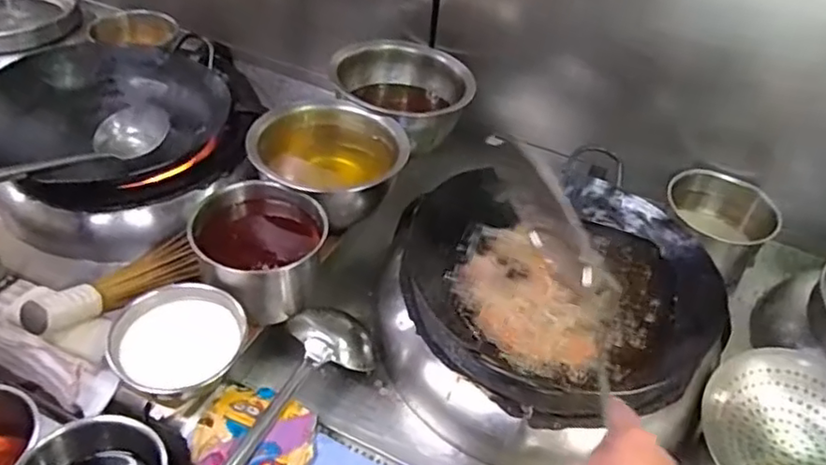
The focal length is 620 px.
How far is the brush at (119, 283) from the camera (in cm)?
90.7
